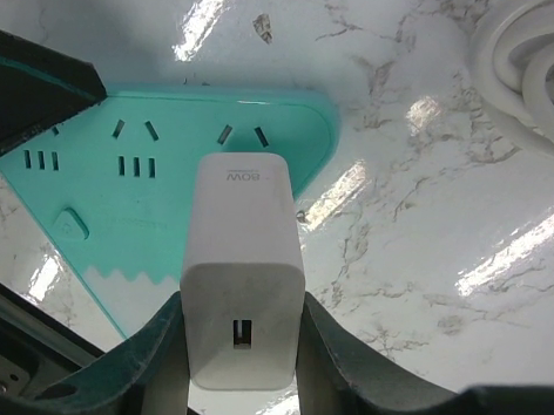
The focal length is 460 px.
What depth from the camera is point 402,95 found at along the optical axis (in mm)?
184

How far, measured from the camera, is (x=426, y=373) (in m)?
0.25

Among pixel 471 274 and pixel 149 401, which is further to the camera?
pixel 471 274

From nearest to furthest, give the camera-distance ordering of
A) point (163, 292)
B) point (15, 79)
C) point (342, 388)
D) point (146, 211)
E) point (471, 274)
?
1. point (342, 388)
2. point (15, 79)
3. point (146, 211)
4. point (471, 274)
5. point (163, 292)

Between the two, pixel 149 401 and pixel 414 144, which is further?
pixel 414 144

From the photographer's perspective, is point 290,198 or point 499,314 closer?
point 290,198

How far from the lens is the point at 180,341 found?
0.11 metres

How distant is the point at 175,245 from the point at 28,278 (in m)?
0.13

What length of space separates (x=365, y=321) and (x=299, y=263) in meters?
0.14

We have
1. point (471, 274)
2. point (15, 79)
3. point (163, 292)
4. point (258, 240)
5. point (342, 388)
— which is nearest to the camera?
point (342, 388)

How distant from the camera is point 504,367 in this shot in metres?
0.24

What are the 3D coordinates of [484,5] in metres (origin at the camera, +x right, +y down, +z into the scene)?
(0.071, -0.070, 0.167)

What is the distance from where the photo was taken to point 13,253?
25.6cm

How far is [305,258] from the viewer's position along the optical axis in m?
0.23

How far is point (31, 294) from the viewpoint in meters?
0.27

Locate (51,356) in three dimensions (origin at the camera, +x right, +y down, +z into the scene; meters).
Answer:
(-0.153, 0.101, 0.295)

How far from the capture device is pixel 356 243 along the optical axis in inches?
8.59

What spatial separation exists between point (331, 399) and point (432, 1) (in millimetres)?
146

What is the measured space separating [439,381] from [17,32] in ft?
0.89

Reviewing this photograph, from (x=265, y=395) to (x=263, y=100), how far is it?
0.19m

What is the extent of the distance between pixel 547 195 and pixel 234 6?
0.15m

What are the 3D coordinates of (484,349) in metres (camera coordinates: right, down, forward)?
(0.106, 0.073, 0.236)

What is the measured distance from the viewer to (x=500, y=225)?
0.667ft
